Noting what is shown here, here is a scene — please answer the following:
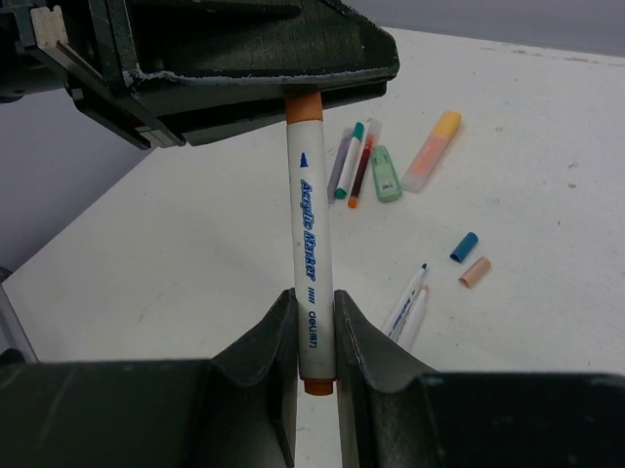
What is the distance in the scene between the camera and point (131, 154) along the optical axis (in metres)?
0.652

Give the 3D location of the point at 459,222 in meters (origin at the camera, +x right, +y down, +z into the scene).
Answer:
(0.140, -0.017, 0.385)

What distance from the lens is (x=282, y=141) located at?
0.544 metres

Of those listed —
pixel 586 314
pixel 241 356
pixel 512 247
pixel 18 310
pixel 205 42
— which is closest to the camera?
pixel 241 356

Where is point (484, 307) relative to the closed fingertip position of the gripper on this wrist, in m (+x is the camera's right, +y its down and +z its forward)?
(0.143, 0.040, 0.180)

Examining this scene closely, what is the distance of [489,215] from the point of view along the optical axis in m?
0.379

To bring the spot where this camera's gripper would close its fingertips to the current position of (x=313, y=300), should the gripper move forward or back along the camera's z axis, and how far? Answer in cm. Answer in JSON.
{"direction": "back", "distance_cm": 2.4}

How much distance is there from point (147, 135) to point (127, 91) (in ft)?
0.123

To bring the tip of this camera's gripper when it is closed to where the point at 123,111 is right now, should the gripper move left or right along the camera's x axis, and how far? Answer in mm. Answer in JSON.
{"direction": "left", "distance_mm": 61}

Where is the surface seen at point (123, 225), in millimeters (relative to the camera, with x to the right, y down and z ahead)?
(-281, -21, 545)

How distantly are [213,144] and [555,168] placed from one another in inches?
18.06

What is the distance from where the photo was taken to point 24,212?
1.893 ft

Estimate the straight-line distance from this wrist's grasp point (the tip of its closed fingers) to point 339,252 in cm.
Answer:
25.9

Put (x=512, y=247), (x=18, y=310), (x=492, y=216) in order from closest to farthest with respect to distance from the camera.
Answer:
1. (x=512, y=247)
2. (x=492, y=216)
3. (x=18, y=310)

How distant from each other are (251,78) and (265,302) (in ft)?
1.030

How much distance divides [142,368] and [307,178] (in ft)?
0.324

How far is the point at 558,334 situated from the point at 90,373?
344mm

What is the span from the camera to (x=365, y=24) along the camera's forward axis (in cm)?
11.8

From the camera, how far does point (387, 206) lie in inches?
16.68

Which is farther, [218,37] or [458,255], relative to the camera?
[458,255]

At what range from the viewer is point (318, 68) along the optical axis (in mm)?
115

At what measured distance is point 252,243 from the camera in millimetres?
452

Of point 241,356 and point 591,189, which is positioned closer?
point 241,356

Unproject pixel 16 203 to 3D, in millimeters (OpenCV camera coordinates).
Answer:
(-452, -55, 564)

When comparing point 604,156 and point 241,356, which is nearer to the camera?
point 241,356

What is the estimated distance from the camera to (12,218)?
1.868 feet
